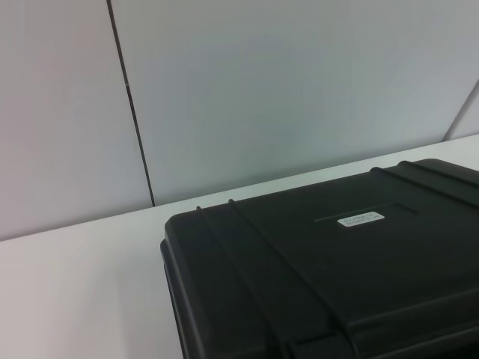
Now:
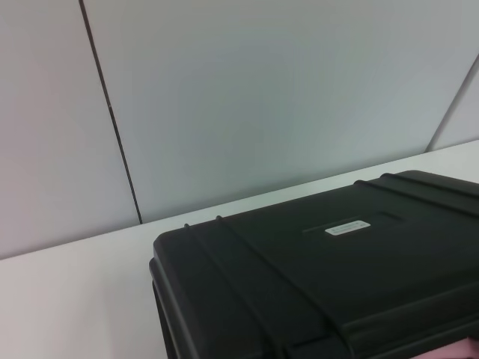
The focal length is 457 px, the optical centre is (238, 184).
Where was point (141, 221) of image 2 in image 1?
[153, 204]
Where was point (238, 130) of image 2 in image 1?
[253, 114]
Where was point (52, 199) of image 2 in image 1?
[66, 178]
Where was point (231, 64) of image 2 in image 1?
[249, 46]
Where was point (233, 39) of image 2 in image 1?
[252, 19]
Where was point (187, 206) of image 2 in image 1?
[199, 189]
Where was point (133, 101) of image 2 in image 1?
[150, 81]
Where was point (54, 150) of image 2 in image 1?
[70, 129]
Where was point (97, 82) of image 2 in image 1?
[115, 61]
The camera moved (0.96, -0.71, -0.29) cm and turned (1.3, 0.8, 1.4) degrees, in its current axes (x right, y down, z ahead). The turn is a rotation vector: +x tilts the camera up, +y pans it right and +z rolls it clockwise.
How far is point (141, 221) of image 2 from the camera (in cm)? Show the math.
Same point in image 1: (153, 204)
Lens distortion: small
Corrected for the turn = (153, 204) rotated by (-1.3, -0.8, -1.4) degrees = (147, 217)
Disparity in x = 147 - 141 = 6 px, too small to triangulate
Depth ≈ 68.3 cm
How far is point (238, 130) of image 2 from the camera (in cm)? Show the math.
Same point in image 1: (253, 114)
Lens distortion: small
Corrected for the turn = (253, 114) rotated by (-1.3, -0.8, -1.4) degrees = (245, 124)
Disparity in x = 245 - 238 = 7 px, too small to triangulate
Depth ≈ 60.6 cm
